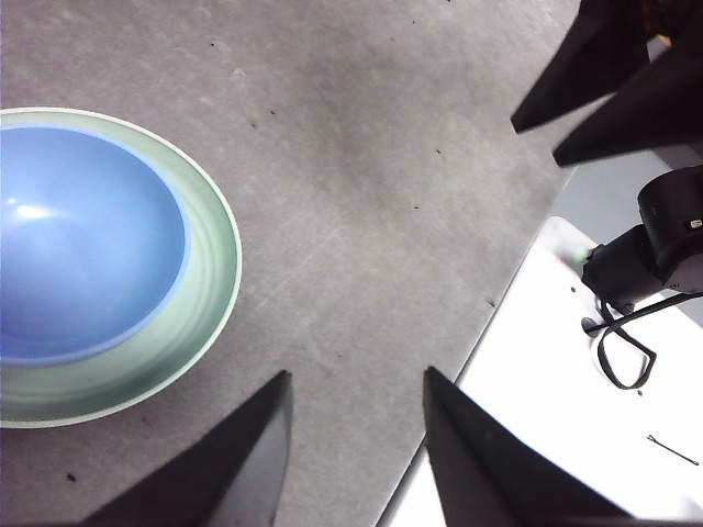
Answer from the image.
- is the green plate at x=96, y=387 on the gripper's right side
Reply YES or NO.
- NO.
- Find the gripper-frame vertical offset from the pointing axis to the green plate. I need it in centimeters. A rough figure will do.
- 8 centimetres down.
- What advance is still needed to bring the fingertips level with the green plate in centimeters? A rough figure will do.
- 12 centimetres.
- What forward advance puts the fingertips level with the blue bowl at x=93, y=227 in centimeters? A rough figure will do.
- 20 centimetres.
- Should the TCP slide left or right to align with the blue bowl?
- Left.
